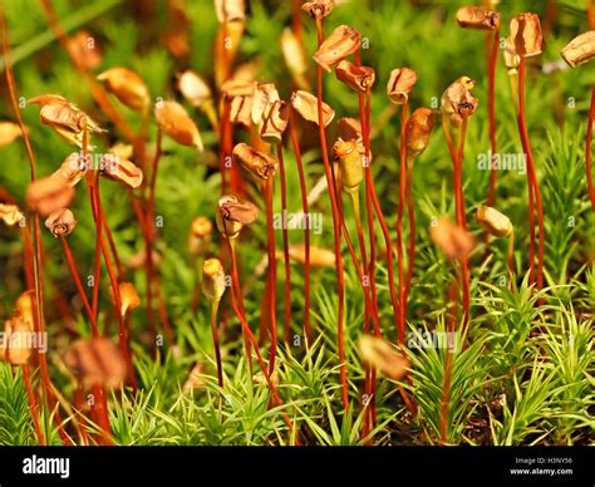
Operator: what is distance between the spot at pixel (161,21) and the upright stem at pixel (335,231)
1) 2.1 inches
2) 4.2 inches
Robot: 1) 2.1 inches
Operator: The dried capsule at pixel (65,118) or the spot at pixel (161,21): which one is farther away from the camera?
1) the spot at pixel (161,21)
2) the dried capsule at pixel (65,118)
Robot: 1) the spot at pixel (161,21)
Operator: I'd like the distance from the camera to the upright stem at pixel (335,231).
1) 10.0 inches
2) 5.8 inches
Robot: 2) 5.8 inches
